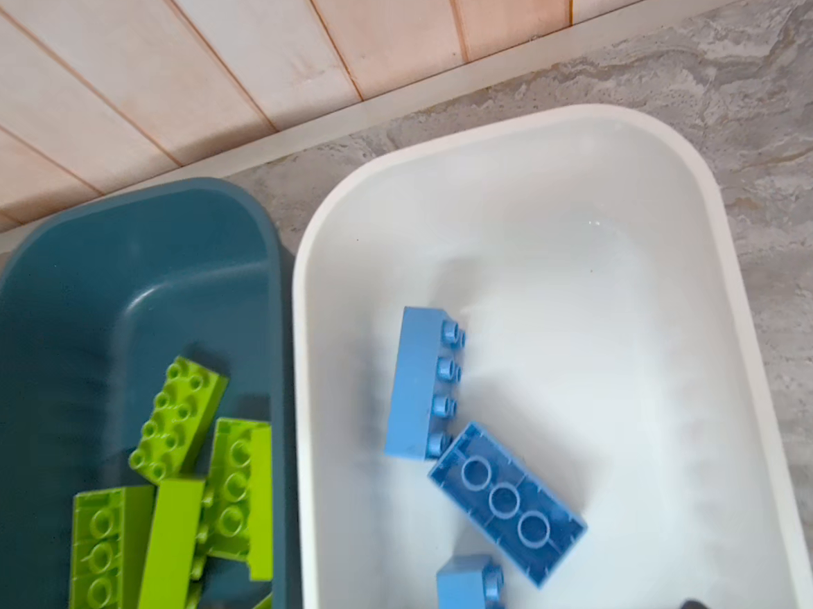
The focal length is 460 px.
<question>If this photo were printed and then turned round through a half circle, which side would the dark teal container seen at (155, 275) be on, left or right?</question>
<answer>right</answer>
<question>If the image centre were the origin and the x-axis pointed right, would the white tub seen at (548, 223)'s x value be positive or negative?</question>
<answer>positive</answer>
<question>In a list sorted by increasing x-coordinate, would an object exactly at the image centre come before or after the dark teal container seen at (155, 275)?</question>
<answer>after</answer>
